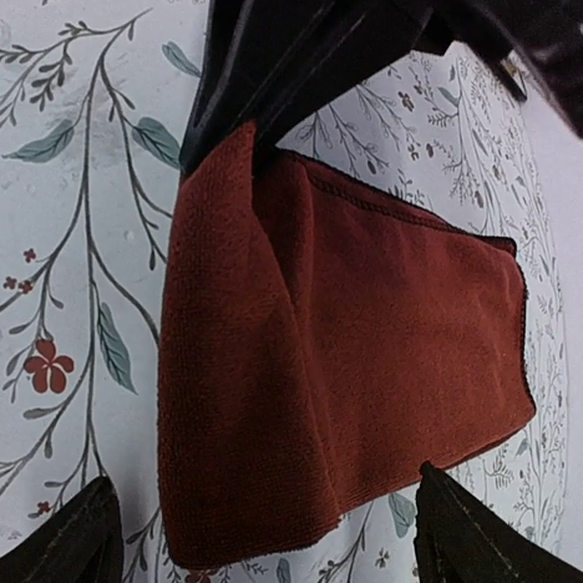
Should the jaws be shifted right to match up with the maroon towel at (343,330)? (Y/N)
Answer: Y.
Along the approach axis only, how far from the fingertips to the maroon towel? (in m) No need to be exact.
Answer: 0.09 m.
